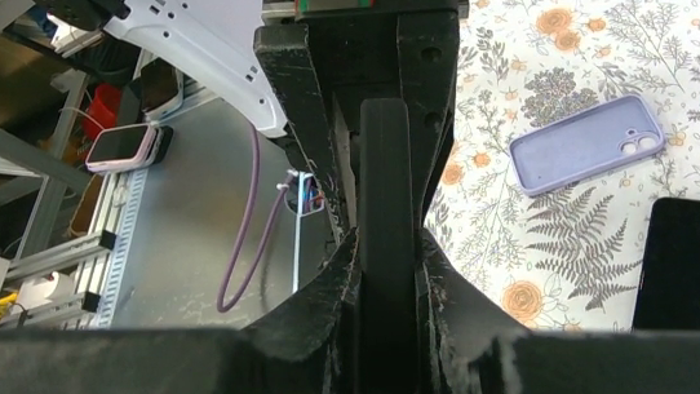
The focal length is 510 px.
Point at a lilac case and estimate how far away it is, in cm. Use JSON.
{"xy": [616, 132], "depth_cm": 53.6}
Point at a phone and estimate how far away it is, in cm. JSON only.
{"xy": [689, 266], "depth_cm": 44.1}
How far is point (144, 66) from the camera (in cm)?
102.3
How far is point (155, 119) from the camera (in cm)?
96.1
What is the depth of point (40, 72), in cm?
291.5
